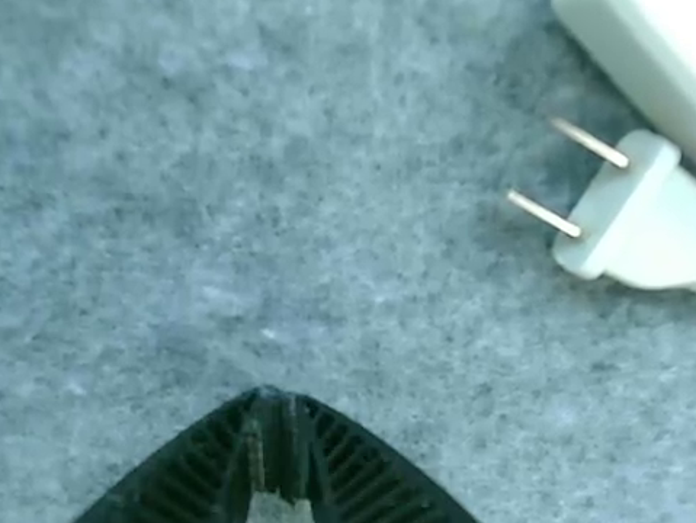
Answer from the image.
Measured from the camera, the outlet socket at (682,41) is 8.8 centimeters away.
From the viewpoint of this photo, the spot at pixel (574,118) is 11.1 centimeters away.
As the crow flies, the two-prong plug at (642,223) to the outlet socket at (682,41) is 2.7 centimeters.
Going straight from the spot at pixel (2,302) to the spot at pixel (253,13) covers 6.5 centimeters.
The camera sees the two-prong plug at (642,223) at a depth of 10.2 centimeters.
